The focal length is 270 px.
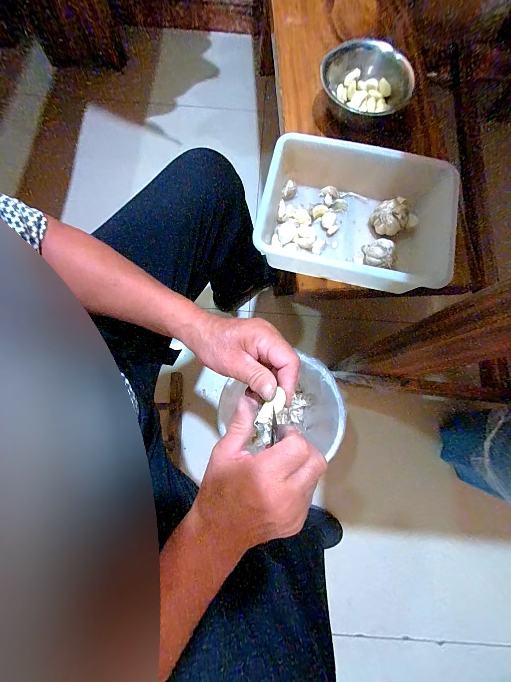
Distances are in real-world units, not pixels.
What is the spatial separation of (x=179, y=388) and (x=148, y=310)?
537 mm

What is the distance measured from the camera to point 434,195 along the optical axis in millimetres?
422

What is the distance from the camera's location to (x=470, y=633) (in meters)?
0.667

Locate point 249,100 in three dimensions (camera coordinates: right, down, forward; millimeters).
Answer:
(-22, -938, 1070)

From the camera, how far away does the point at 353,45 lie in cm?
47.4

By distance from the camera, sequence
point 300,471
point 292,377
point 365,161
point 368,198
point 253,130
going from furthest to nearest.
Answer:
point 253,130
point 368,198
point 365,161
point 292,377
point 300,471

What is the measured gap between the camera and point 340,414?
51.7 cm

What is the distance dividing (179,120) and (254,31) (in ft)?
1.718

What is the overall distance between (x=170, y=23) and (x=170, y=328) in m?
1.538

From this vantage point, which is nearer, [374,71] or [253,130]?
[374,71]

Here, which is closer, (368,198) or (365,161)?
(365,161)

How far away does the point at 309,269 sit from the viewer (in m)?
0.407

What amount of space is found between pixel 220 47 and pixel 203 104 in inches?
11.74

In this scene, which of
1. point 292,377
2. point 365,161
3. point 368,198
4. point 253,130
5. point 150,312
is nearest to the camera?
point 292,377

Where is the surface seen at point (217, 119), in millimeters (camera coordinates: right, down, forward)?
(-149, -875, 1084)

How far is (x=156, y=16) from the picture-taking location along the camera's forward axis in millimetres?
1072

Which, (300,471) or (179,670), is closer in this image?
(300,471)

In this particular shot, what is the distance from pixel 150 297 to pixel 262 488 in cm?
21.1

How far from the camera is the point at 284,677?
29.6cm

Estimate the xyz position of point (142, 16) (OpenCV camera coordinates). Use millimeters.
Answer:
(-438, -1253, 1060)

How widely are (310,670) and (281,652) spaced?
3.4 centimetres

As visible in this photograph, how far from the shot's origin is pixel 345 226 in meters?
0.458

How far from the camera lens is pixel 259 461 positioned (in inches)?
8.59
